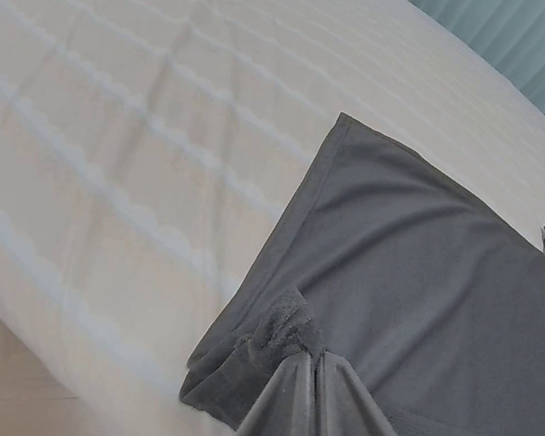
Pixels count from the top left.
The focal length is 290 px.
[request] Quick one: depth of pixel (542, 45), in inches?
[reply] It's roughly 36.2 in from the lens.
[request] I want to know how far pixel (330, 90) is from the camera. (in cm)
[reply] Its depth is about 36.5 cm.
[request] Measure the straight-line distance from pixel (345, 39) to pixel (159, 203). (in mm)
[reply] My estimate is 458 mm.
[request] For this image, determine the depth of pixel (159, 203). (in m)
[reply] It's 0.220 m away.
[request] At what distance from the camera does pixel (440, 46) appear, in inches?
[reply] Estimated at 28.0 in.
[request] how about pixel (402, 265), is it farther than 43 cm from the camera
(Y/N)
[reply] N
